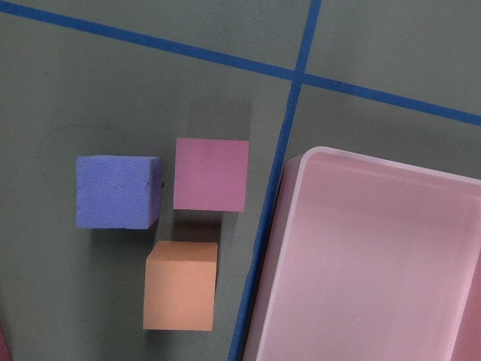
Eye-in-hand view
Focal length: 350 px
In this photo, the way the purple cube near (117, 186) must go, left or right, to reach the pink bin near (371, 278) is right.
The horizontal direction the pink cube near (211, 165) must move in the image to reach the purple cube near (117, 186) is left.
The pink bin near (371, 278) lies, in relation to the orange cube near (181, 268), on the right side of it in the image.
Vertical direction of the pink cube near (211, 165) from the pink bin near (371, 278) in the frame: up
